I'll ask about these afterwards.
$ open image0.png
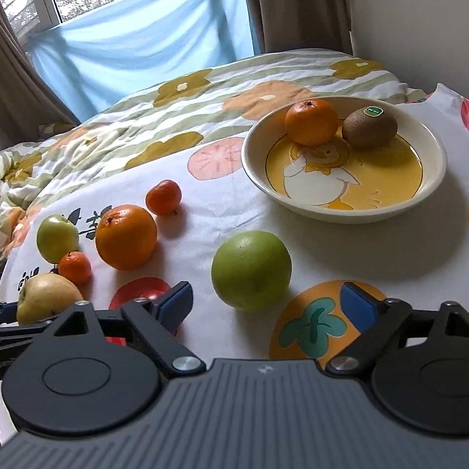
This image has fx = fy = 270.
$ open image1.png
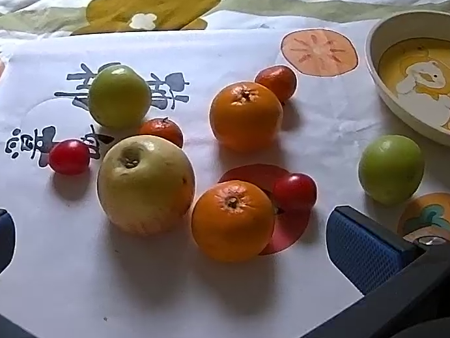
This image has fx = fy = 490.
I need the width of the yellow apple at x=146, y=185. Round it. Approx. 7cm.
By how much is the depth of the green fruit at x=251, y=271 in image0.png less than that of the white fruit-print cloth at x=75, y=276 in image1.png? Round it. 18cm.
